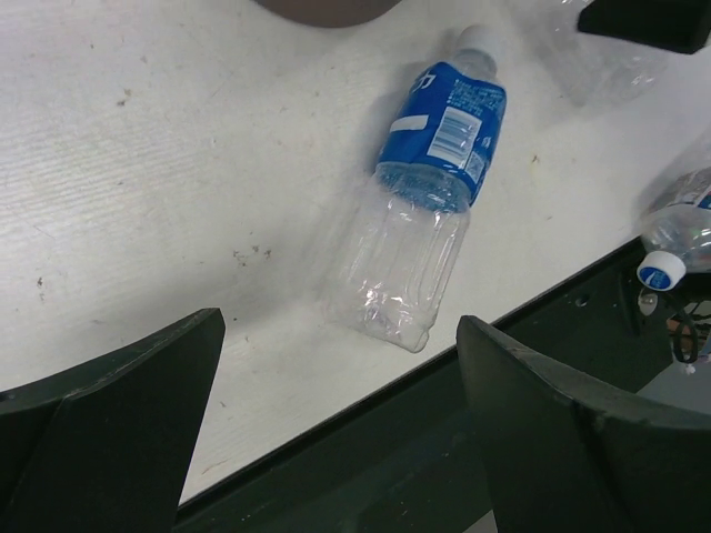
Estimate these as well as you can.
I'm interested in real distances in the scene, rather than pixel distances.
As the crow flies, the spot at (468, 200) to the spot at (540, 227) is 136 mm.
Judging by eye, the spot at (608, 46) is 379 mm from the camera.
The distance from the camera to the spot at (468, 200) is 252 mm.
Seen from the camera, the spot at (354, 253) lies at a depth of 284 mm.
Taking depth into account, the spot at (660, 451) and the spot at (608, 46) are 437 mm apart.
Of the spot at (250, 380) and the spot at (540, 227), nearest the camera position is the spot at (250, 380).
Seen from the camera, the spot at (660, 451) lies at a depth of 51 mm.
